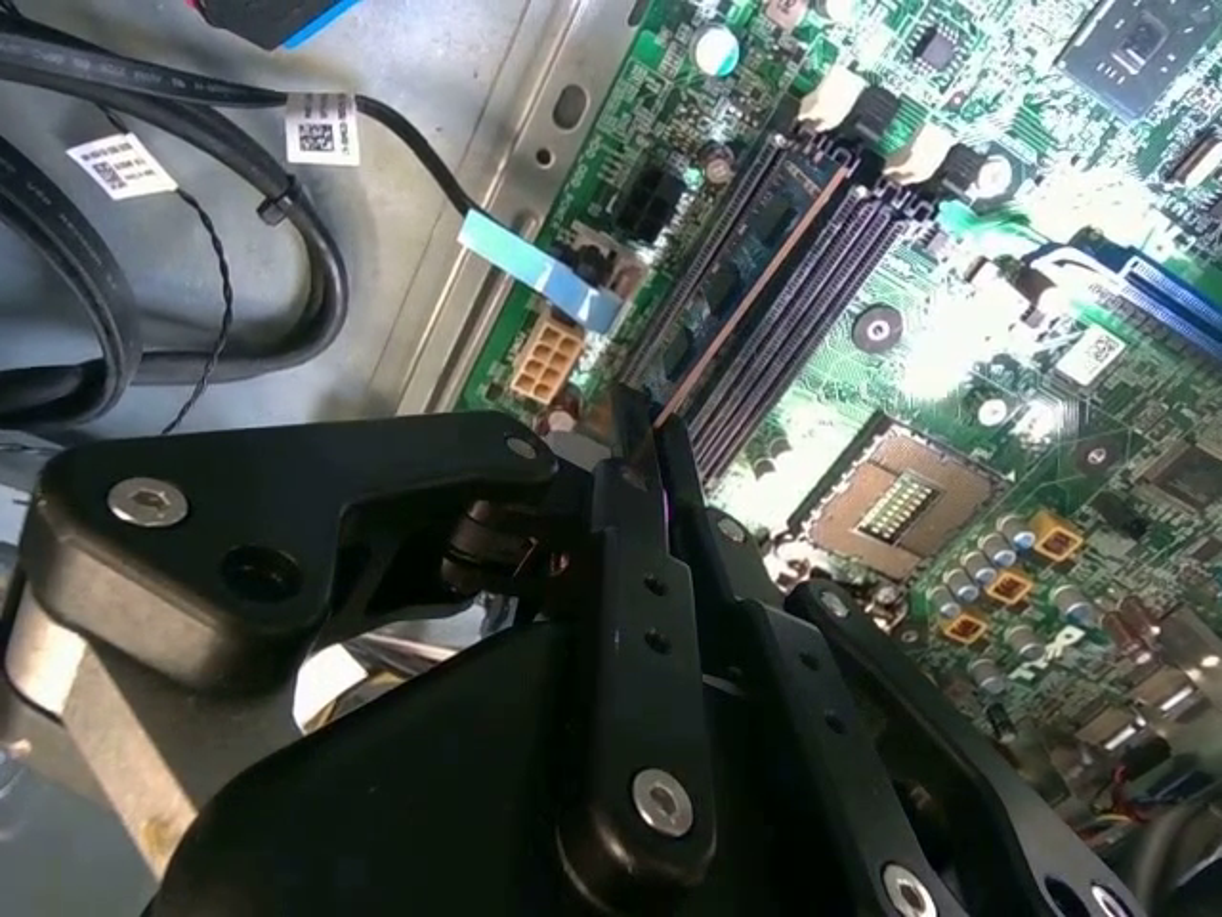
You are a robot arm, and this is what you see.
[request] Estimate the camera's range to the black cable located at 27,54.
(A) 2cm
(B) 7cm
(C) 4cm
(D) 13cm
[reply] (D)
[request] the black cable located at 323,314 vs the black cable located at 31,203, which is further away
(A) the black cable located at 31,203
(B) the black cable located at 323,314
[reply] (B)
